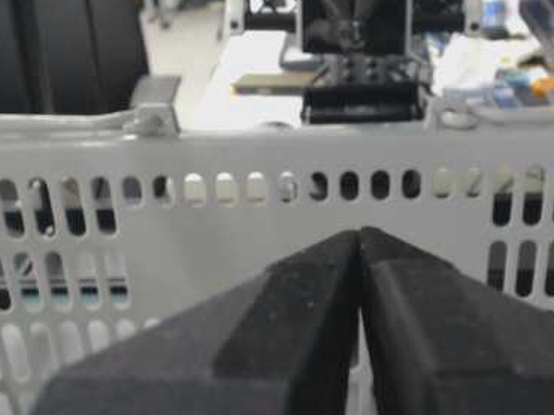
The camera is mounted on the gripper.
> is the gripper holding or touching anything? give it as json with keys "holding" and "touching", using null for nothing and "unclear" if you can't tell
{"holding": null, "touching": "unclear"}
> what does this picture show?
a close-up from a robot's wrist camera shows dark gripper fingers in front of a pale plastic basket with slotted sides, with a blurry cluttered workspace behind it.
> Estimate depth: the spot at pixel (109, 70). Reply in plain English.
About 155.4 cm.
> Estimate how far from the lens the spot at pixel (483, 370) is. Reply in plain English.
Roughly 8.8 cm.
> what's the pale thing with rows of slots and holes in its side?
it's a plastic basket.
